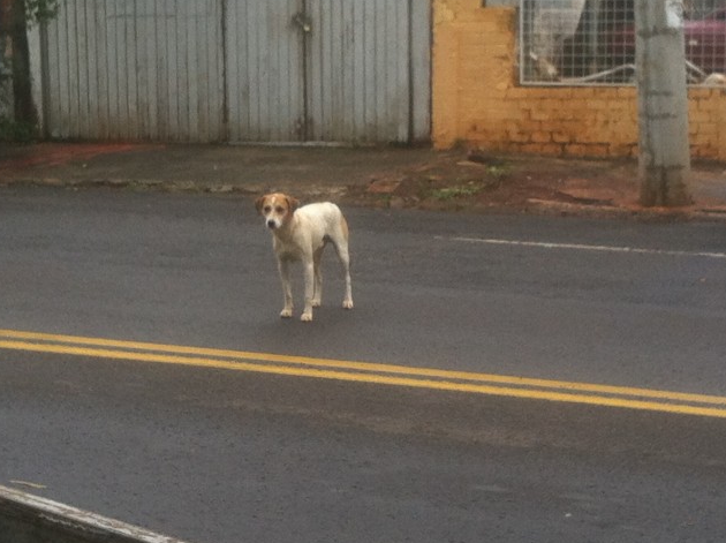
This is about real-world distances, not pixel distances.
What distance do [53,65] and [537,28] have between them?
6084 mm

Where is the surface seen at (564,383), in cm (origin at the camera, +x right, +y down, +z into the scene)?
(95, 53, 804)

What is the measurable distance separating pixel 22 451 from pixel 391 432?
1.53 m

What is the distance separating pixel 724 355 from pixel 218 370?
8.36 ft

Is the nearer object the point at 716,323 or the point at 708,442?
the point at 708,442

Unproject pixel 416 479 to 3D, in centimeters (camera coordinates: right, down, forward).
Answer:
(20, 79, 651)

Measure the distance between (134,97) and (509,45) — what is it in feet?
15.5

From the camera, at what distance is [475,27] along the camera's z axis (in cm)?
1834

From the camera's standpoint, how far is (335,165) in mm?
17710

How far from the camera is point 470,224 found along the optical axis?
1386 centimetres

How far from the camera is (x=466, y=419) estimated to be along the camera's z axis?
7.39 meters

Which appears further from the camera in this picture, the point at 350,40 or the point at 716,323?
the point at 350,40

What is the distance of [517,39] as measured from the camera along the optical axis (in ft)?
59.7

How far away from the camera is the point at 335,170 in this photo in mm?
17382

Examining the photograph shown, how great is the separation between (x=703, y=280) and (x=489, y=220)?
3430 millimetres

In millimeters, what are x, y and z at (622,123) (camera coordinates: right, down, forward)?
(2713, -1540, 17737)

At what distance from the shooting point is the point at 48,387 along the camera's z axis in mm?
8099

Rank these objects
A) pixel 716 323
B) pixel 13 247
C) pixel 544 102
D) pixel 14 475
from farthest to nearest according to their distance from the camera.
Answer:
pixel 544 102 > pixel 13 247 > pixel 716 323 > pixel 14 475

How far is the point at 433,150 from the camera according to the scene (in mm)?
18583

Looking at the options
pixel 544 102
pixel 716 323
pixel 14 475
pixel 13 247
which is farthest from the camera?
pixel 544 102

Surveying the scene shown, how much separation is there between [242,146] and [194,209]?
4.63 m

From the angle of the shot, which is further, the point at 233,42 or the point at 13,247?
the point at 233,42

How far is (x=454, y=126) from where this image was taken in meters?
18.5
